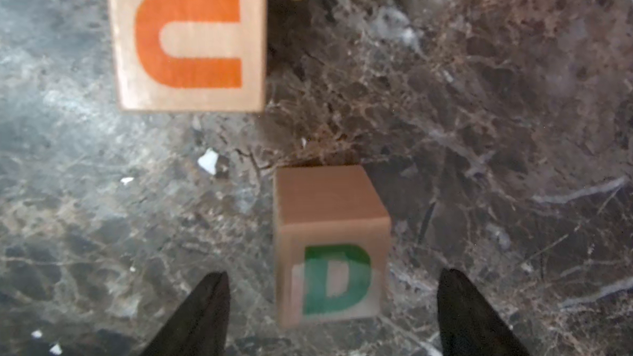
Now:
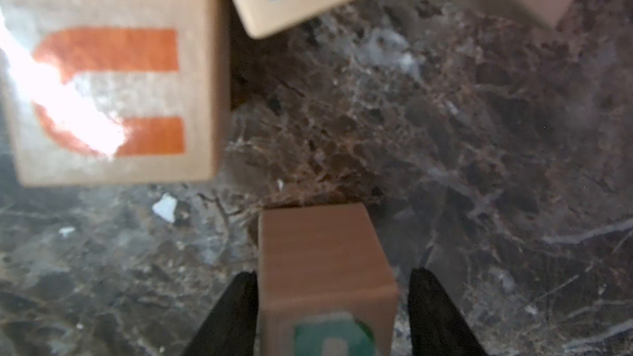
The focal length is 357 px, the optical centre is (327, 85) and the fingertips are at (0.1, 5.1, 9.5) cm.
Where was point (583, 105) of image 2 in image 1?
[561, 75]
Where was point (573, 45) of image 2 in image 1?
[548, 22]
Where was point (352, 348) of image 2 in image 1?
[352, 272]
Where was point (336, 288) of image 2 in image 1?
[339, 218]
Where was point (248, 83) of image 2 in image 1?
[278, 53]
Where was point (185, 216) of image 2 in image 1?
[224, 169]
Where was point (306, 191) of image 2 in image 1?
[325, 149]
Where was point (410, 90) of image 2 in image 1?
[412, 61]
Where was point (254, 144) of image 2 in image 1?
[282, 106]
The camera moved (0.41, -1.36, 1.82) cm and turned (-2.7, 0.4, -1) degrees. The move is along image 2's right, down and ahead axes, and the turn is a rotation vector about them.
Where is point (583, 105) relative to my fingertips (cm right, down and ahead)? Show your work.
In image 1: (561, 75)
Lens distortion: small
With the camera's turn undone = (561, 75) rotated by (2.7, -0.4, 1) degrees = (558, 62)
Parallax in y = 62 − 105 = -43 px
Pixels from centre = 62 − 85 = -23 px
Depth = (focal length × move down − pixels from centre × move ahead) ÷ parallax = (357 × (-1.36) − (-23) × 1.82) ÷ (-43) = (-485.52 − (-41.86)) ÷ (-43) = -443.66 ÷ (-43) = 10.3 cm
Right of the camera = (x − centre x) × depth ÷ focal length = (583 − 327) × 10.3 ÷ 357 = 7.4 cm
Down from the camera = (y − centre y) × depth ÷ focal length = (105 − 85) × 10.3 ÷ 357 = 0.6 cm
From the fingertips = (right, down, depth) − fingertips = (7.4, 0.6, 10.3) − (0.1, 5.1, 9.5) = (7.3, -4.5, 0.8) cm
Between the fingers? no
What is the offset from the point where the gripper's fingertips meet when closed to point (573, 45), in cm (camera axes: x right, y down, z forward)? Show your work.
In image 1: (548, 22)
Lens distortion: small
With the camera's turn undone = (548, 22) rotated by (2.7, -0.4, 1) degrees = (548, 9)
Parallax in y = 9 − 45 = -36 px
Pixels from centre = 9 − 85 = -76 px
Depth = (focal length × move down − pixels from centre × move ahead) ÷ parallax = (357 × (-1.36) − (-76) × 1.82) ÷ (-36) = (-485.52 − (-138.32)) ÷ (-36) = -347.2 ÷ (-36) = 9.6 cm
Right of the camera = (x − centre x) × depth ÷ focal length = (573 − 327) × 9.6 ÷ 357 = 6.6 cm
Down from the camera = (y − centre y) × depth ÷ focal length = (45 − 85) × 9.6 ÷ 357 = -1.1 cm
From the fingertips = (right, down, depth) − fingertips = (6.6, -1.1, 9.6) − (0.1, 5.1, 9.5) = (6.5, -6.2, 0.1) cm
Between the fingers? no
